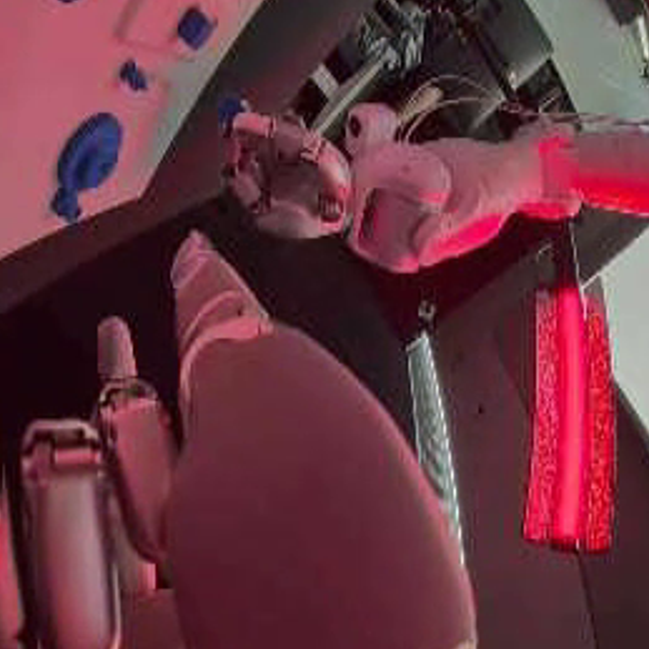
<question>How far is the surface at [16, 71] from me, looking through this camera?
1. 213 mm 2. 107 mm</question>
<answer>2. 107 mm</answer>
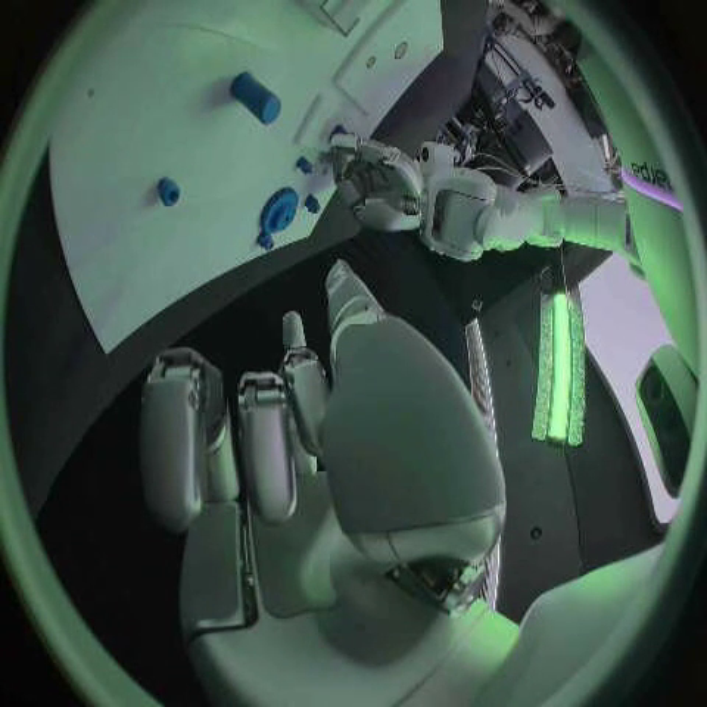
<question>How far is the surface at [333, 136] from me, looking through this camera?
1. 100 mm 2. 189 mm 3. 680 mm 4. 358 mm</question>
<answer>2. 189 mm</answer>
